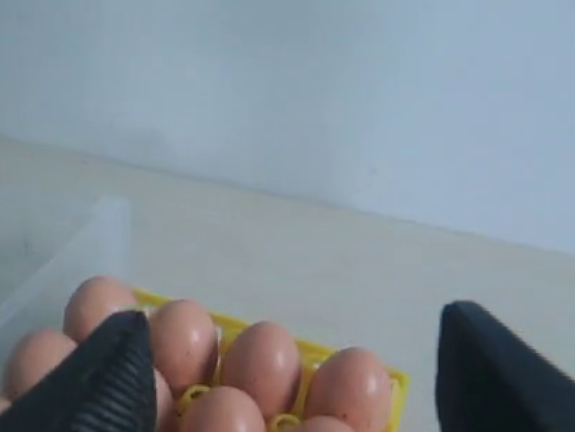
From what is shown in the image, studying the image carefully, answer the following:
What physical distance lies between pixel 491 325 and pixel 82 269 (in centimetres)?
36.8

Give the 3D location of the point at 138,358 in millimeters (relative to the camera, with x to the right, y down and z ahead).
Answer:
(-22, 21, 107)

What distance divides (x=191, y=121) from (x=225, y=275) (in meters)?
0.164

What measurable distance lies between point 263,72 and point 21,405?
1.683 ft

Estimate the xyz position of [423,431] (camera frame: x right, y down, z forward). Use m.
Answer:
(0.081, 0.127, 0.424)

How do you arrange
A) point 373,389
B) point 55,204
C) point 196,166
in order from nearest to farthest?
point 373,389 < point 55,204 < point 196,166

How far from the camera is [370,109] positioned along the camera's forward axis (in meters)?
0.573

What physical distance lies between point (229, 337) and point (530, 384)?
0.319 m

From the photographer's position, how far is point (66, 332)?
380 millimetres

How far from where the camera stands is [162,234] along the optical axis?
570 millimetres

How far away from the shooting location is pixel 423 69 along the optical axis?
0.544m

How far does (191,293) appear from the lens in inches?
20.06

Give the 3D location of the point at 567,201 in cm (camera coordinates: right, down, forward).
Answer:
(23.0, -1.2, 57.4)

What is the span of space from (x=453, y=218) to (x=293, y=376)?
29.4cm

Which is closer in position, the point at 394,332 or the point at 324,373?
the point at 324,373

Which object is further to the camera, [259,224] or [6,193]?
[259,224]

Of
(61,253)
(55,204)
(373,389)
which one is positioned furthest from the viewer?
(55,204)

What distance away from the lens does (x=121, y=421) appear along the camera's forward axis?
0.327 feet

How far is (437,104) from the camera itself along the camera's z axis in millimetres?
556

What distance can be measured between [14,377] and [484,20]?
395mm

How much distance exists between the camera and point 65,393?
0.295ft

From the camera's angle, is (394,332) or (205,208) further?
(205,208)

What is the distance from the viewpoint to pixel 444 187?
59.4 cm
